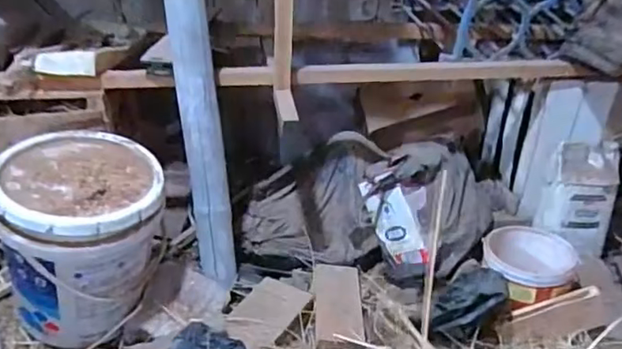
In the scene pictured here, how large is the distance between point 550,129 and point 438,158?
0.861ft

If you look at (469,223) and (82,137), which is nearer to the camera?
(82,137)

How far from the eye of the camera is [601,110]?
130.4 cm

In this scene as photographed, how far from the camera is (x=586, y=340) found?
1068 millimetres

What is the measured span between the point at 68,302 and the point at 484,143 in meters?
1.11

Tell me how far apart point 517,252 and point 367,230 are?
331mm

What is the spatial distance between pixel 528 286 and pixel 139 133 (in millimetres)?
993

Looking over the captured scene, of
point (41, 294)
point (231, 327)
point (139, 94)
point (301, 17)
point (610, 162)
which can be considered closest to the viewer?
point (41, 294)

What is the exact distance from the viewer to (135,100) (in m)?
1.45

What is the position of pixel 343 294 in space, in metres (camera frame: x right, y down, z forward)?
(0.069, 0.254, 1.208)

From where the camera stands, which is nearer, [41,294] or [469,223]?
[41,294]

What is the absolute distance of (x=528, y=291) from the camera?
3.617ft

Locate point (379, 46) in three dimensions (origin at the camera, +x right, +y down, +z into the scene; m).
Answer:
(0.199, -0.369, 1.657)

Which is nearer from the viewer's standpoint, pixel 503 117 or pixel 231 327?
pixel 231 327

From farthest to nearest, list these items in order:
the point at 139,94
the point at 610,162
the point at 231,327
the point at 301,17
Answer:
the point at 301,17
the point at 139,94
the point at 610,162
the point at 231,327

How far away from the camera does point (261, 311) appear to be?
1.16 m

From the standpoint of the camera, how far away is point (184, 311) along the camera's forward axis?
45.68 inches

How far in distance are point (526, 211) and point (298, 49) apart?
2.540 ft

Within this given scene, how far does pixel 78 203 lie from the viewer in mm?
962

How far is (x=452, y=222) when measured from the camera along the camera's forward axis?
4.304 ft

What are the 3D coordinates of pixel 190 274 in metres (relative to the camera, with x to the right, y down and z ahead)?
(-0.255, 0.213, 1.207)

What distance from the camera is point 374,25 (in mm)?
1642

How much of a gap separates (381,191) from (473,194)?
234 millimetres
